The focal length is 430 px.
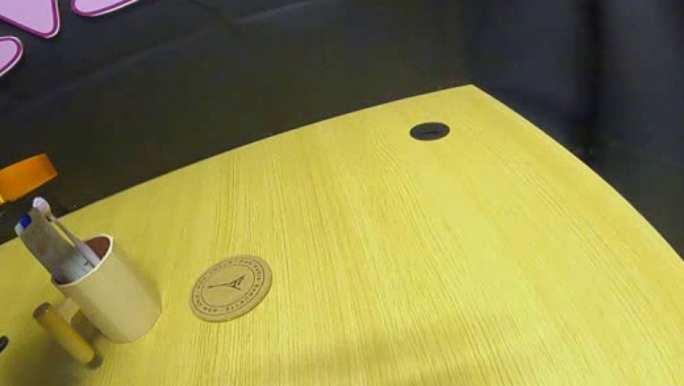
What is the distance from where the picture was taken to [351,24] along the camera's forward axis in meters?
0.58

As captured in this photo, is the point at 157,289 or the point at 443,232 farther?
the point at 157,289

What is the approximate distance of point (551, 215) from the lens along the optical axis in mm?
370

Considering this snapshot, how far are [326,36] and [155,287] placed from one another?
17.85 inches

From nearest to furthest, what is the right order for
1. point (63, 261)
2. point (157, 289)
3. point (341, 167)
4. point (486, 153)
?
point (63, 261), point (157, 289), point (486, 153), point (341, 167)

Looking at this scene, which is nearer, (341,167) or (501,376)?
(501,376)

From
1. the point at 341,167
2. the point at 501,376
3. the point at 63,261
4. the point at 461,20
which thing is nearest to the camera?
the point at 501,376

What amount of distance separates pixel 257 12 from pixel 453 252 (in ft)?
1.40

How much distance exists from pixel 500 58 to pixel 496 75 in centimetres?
3.6

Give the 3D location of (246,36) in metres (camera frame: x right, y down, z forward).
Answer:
(-0.115, -0.254, 0.550)

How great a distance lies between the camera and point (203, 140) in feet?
2.12

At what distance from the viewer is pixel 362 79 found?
0.64 m

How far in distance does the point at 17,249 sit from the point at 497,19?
0.97 metres

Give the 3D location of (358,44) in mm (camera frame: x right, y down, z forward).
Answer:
(37, -252, 601)

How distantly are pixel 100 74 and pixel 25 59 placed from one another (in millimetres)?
117

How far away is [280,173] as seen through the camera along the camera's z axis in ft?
1.88

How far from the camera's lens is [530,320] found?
0.916 feet

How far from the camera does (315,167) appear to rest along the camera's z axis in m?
0.56

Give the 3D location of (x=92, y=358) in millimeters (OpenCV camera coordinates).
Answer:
(-252, 189, 345)

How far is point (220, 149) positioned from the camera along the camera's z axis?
0.67 metres

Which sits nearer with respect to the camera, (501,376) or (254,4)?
(501,376)

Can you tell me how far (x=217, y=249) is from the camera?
46.0 cm

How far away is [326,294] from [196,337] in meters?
0.13
